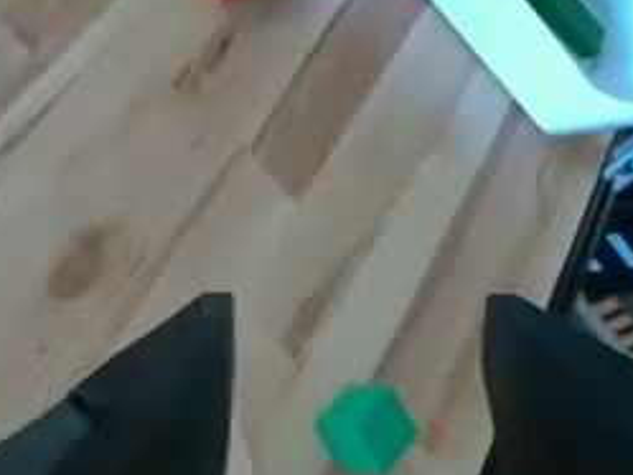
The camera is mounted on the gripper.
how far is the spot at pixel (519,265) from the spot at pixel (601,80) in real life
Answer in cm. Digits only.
15.5
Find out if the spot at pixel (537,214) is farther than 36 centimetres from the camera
Yes.
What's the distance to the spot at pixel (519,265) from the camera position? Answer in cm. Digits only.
51.8
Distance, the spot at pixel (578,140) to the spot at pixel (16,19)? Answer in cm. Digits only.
39.1
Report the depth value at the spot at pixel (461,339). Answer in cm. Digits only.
47.7
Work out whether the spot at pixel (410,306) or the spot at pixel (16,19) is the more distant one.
spot at pixel (410,306)
